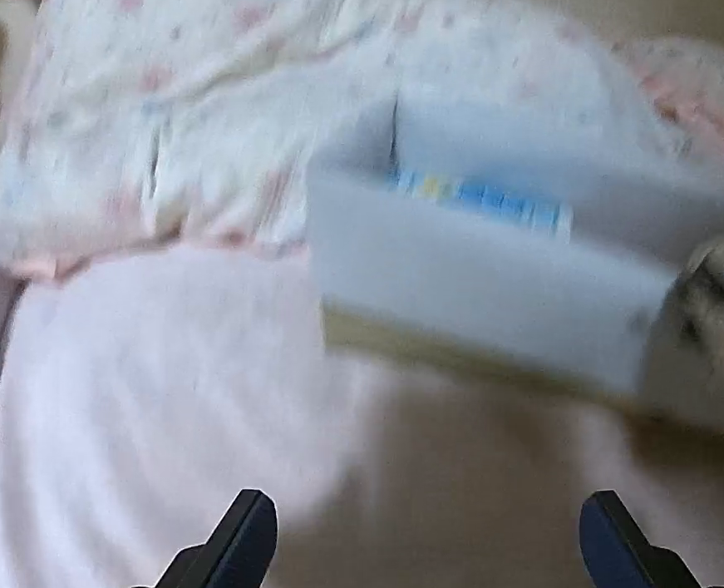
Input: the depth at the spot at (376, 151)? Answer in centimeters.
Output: 25.5 centimeters
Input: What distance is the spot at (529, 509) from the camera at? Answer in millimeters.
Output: 194 millimeters
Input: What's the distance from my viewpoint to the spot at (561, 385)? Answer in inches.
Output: 8.9 inches
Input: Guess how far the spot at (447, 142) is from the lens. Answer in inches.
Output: 10.4 inches
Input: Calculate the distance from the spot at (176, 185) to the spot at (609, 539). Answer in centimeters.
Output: 30.0 centimeters
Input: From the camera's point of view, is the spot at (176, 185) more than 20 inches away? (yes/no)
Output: No
